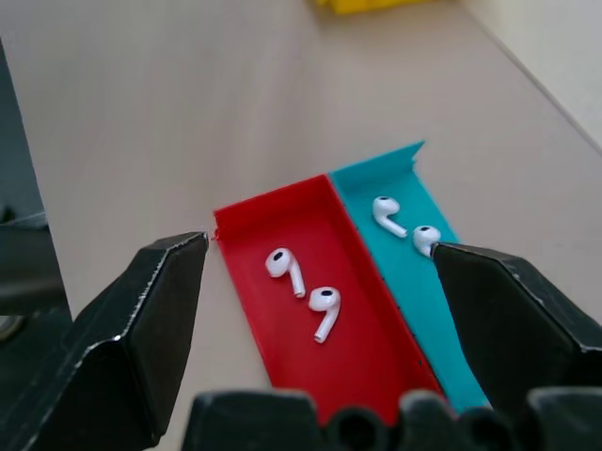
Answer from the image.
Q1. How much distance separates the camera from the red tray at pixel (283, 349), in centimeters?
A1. 20.8 cm

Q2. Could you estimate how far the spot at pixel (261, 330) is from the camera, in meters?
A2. 0.212 m

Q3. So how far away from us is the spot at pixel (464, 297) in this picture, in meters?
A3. 0.086 m

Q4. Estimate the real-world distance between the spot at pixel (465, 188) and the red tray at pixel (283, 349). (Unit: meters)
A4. 0.169 m

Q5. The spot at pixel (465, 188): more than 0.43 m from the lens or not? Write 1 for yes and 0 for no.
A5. 0

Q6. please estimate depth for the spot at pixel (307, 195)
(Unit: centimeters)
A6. 23.6 cm

